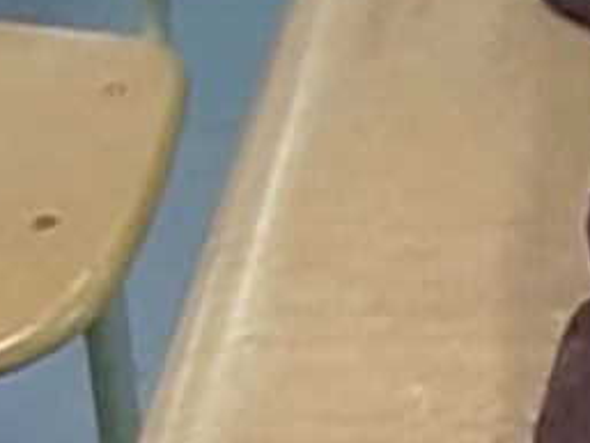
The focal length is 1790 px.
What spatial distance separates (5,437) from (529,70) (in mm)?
810

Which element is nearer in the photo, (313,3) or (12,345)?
(313,3)

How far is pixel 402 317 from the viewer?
0.378 meters

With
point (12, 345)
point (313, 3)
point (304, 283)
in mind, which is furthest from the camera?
point (12, 345)

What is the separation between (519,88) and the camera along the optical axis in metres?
0.457

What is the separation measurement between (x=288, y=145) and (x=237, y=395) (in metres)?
0.102

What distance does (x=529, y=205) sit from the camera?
0.415 meters

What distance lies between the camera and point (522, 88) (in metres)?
0.456

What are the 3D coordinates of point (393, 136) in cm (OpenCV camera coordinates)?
(2.4, -2.1, 44.0)

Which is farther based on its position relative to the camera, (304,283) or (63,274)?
(63,274)

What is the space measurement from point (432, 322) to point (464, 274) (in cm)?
1.9

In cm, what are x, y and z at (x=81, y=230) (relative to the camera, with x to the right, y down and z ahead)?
(-11.4, 0.5, 97.0)

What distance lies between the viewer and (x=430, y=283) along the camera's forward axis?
0.388m

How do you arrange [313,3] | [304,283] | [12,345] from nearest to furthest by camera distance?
[304,283] < [313,3] < [12,345]

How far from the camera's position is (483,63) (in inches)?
18.50

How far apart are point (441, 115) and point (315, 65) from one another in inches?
1.91

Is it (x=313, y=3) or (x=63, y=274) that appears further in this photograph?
(x=63, y=274)

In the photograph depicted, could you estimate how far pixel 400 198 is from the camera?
0.415m

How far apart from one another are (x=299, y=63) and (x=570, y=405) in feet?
0.582

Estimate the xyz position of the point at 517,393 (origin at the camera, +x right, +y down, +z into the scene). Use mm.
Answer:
(44, 34, 354)

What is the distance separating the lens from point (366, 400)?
0.355 meters

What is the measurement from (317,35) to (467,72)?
5.2cm

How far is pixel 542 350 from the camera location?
14.10 inches
